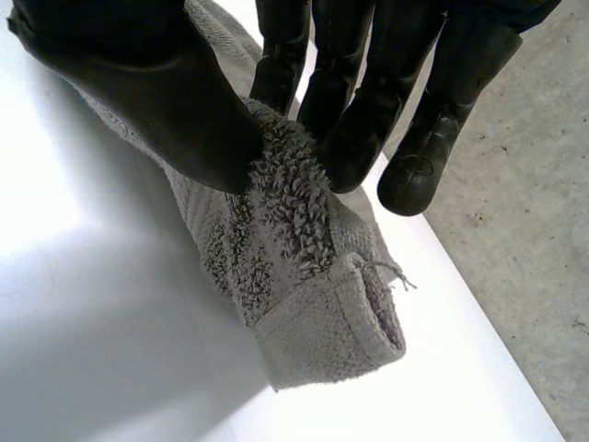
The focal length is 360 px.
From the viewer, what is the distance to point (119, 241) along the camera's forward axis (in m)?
0.192

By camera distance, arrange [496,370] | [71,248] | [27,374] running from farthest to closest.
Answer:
[496,370]
[71,248]
[27,374]

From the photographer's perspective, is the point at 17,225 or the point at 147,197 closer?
the point at 17,225

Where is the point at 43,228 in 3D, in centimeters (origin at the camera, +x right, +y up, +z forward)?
(-11.6, -0.5, 16.8)

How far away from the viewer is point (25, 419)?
12.8cm

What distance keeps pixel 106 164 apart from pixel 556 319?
634mm

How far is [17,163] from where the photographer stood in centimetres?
17.5

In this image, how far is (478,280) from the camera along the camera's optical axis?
0.606m

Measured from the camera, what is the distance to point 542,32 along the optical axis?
0.551 metres

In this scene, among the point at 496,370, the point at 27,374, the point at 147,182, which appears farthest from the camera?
the point at 496,370

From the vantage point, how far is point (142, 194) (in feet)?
0.705

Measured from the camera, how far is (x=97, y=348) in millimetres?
156

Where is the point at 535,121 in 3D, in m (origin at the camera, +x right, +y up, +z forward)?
(0.378, 0.150, 0.557)

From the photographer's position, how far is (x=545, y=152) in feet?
1.802

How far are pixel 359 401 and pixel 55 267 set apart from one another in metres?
0.217

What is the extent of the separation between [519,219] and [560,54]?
253 millimetres

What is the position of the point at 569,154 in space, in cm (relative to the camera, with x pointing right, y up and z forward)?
(41.2, 9.4, 53.2)

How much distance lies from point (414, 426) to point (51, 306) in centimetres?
28.1

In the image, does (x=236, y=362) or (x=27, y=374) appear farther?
(x=236, y=362)

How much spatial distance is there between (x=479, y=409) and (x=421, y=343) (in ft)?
0.346

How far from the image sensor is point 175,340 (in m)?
0.183

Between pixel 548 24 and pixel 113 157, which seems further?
pixel 548 24
